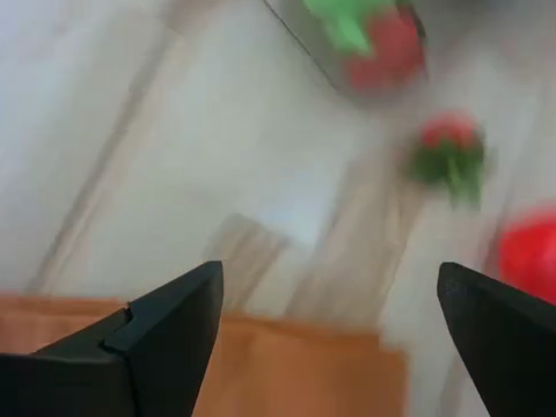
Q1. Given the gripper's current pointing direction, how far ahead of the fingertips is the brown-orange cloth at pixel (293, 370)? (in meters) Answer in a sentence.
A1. In the pointing direction, the distance still to close between the jaws and the brown-orange cloth at pixel (293, 370) is 0.024m.

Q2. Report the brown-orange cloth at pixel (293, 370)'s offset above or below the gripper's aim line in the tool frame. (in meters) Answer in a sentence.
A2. The gripper's vertical error to the brown-orange cloth at pixel (293, 370), expressed in its own frame, is 0.057m down.

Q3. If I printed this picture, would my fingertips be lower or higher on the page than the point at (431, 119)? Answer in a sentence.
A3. The fingertips are lower in the picture.

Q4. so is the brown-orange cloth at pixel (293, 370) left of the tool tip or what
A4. Yes.

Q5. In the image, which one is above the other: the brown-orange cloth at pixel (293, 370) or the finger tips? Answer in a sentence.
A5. The finger tips appear above the brown-orange cloth at pixel (293, 370) in the image.

